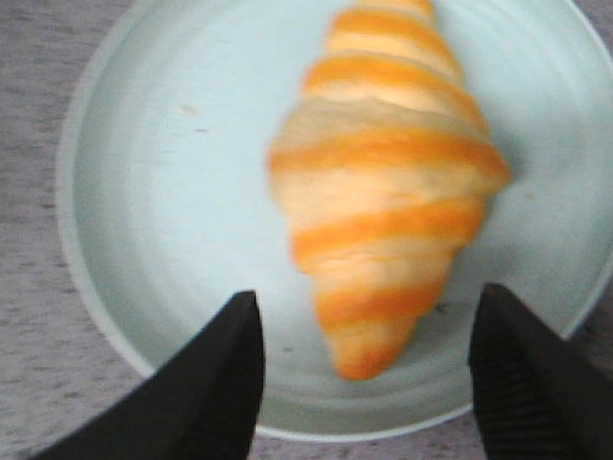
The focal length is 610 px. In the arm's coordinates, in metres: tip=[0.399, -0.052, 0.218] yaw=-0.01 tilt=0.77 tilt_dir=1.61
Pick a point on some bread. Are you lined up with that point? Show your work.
Bread: at (381, 173)
Going straight down, the gripper lands at: (392, 373)
Error right in the picture ≈ -0.001 m
Error up in the picture ≈ 0.057 m
Picture right, in the arm's axes = (cos(yaw), sin(yaw)) = (cos(-0.01), sin(-0.01)) = (1.000, -0.010)
Picture up, in the arm's axes = (-sin(yaw), cos(yaw)) = (0.010, 1.000)
Move = error right × picture right + error up × picture up = -0.001 × (1.000, -0.010) + 0.057 × (0.010, 1.000) = (0.000, 0.057) m
New position = tip + move = (0.399, -0.052) + (0.000, 0.057) = (0.399, 0.005) m
Distance to move = √(0.000² + 0.057²) = 0.057 m
Lined up (within 0.02 m)? 0.057 ≥ 0.02, so no
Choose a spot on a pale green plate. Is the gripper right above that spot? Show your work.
Pale green plate: at (144, 156)
Going straight down, the gripper lands at: (392, 373)
Error right in the picture ≈ -0.095 m
Error up in the picture ≈ 0.086 m
Picture right, in the arm's axes = (cos(yaw), sin(yaw)) = (cos(-0.01), sin(-0.01)) = (1.000, -0.010)
Picture up, in the arm's axes = (-sin(yaw), cos(yaw)) = (0.010, 1.000)
Move = error right × picture right + error up × picture up = -0.095 × (1.000, -0.010) + 0.086 × (0.010, 1.000) = (-0.094, 0.087) m
New position = tip + move = (0.399, -0.052) + (-0.094, 0.087) = (0.305, 0.035) m
Distance to move = √((-0.094)² + 0.087²) = 0.128 m
Lined up (within 0.02 m)? 0.128 ≥ 0.02, so no
